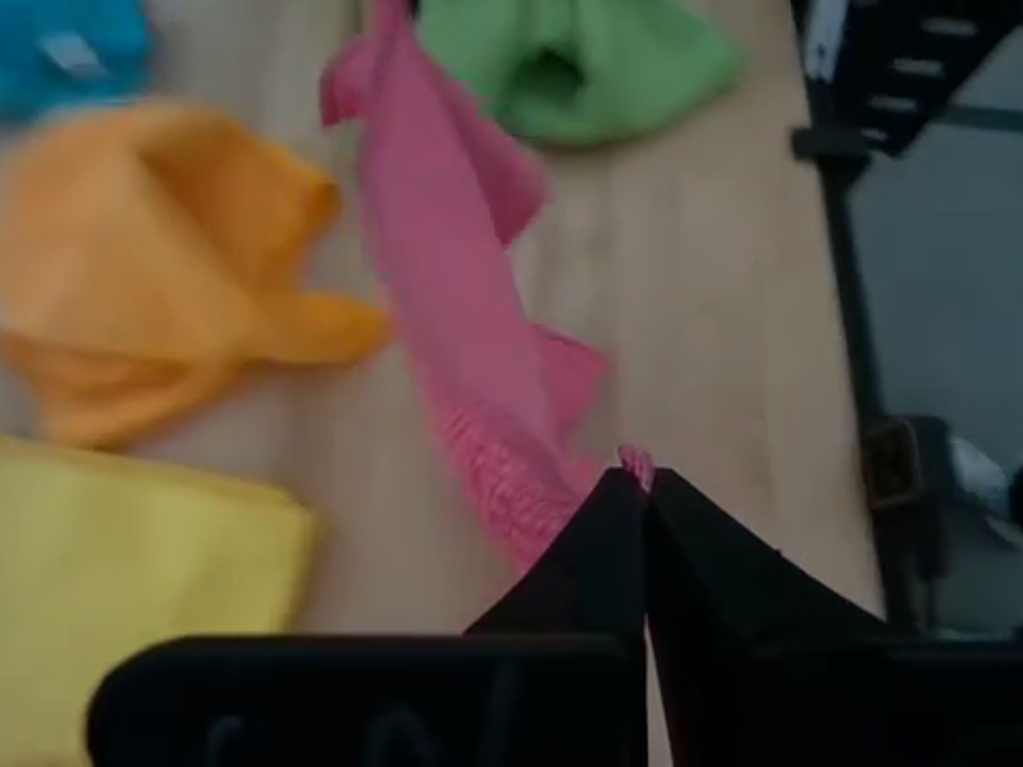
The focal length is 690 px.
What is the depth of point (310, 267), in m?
0.411
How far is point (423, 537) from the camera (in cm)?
36.5
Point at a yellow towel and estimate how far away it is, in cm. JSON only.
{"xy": [79, 555], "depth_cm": 32.2}
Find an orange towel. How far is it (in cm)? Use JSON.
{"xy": [160, 214], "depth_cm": 32.8}
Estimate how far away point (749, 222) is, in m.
0.468
